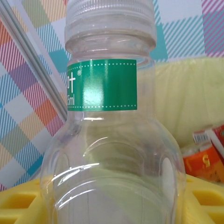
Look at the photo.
What is the depth value of the pale cap at pixel (110, 14)? In centimeters, please. Format: JSON
Answer: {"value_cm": 7.5}
Estimate the distance from the camera to the point at (98, 164). In centimeters, please. Format: JSON
Answer: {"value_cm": 6.8}
Estimate, in the real 3D scene, the distance from the point at (132, 158) to the pale cap at pixel (110, 14). In centimeters, please. Format: JSON
Answer: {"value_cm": 5.9}
How far off is the point at (104, 11) from the point at (145, 154)? In centimeters, please. Format: JSON
Answer: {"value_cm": 6.0}
How far off is the point at (121, 8) from the point at (135, 151)? In centimeters, please. Format: JSON
Answer: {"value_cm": 5.9}
